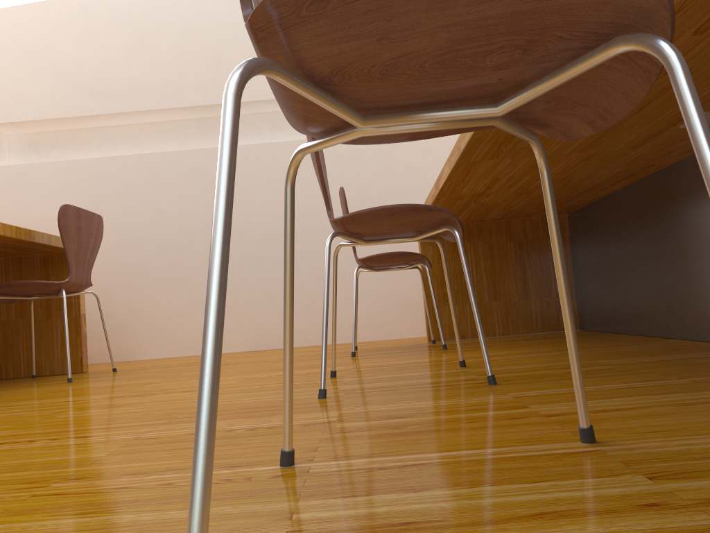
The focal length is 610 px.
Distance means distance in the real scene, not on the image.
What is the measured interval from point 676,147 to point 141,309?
2893mm

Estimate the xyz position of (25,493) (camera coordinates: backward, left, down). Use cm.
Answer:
(-71, 38, 26)

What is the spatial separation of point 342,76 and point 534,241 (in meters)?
2.65

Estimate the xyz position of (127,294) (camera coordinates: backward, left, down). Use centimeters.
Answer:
(-358, 132, 16)

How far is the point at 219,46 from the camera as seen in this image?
3.68 meters

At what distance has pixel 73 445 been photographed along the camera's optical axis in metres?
0.99

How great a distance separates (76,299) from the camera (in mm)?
2813

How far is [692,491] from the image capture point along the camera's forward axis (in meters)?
0.53

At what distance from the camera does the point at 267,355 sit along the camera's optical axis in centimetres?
296

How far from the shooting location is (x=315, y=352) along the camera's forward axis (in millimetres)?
2923

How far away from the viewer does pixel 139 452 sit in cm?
89

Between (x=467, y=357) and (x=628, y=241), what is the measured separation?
2.73ft

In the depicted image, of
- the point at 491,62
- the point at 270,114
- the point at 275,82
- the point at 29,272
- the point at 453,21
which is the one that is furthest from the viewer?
the point at 270,114

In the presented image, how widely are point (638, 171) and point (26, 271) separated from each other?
2.59m

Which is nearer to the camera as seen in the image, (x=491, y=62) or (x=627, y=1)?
(x=627, y=1)

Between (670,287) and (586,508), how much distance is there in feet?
5.73

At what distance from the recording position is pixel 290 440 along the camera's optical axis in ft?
2.40

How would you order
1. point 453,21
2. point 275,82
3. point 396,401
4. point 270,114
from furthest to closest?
point 270,114 → point 396,401 → point 275,82 → point 453,21

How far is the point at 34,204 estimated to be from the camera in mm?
3632

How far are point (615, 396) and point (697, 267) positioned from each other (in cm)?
104

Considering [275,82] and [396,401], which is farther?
[396,401]

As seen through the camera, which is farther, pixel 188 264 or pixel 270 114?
pixel 270 114

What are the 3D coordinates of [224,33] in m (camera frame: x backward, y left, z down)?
(-3.68, 0.78, -1.39)
